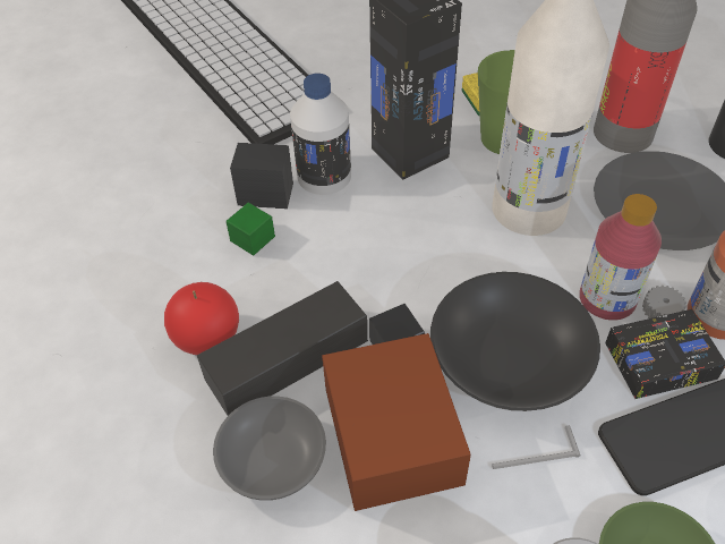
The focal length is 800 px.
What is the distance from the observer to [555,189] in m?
0.875

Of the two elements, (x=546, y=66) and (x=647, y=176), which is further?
(x=647, y=176)

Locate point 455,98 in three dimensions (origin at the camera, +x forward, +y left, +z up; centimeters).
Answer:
(109.0, -12.7, 23.6)

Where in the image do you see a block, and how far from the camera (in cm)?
(262,175), 92.5 cm

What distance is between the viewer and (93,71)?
1144 mm

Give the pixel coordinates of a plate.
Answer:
(673,192)

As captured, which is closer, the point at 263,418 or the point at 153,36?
the point at 263,418

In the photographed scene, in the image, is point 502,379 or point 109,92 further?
point 109,92

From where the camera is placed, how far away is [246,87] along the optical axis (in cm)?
108.7

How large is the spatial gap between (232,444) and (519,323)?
1.048 ft

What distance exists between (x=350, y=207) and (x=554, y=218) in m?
0.238

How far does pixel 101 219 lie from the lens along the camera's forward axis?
0.961 metres

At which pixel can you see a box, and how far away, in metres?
(394, 422), 0.709 metres

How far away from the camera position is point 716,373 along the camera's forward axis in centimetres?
79.1

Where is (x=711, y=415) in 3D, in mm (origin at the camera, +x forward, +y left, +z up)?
(769, -334, -137)

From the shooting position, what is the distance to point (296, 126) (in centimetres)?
91.1

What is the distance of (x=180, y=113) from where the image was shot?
42.57 inches

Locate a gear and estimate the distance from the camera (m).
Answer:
(663, 302), 0.846 m

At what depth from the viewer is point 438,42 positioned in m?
0.865

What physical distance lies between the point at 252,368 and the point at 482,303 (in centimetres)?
25.2

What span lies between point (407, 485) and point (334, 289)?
218mm
